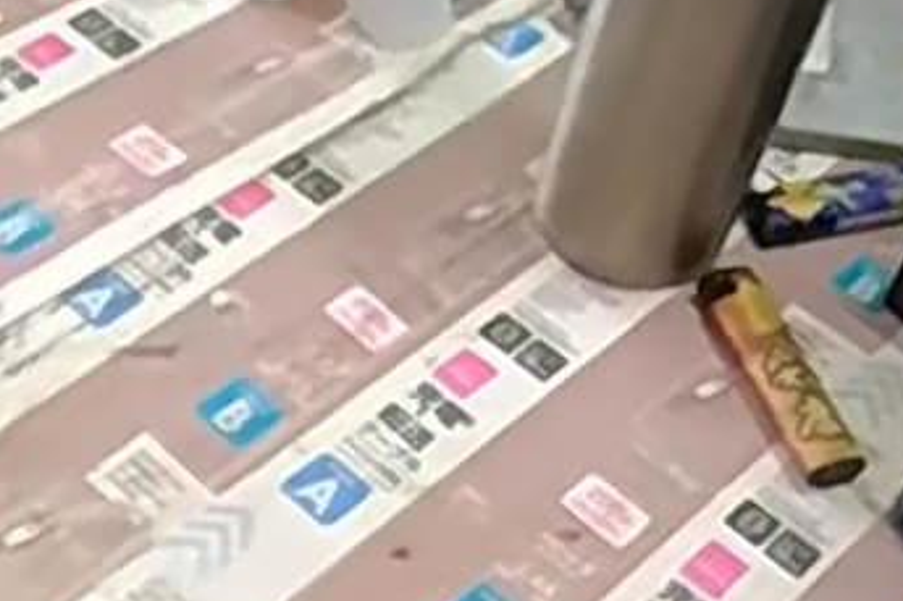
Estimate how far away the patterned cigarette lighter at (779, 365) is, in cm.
55.4
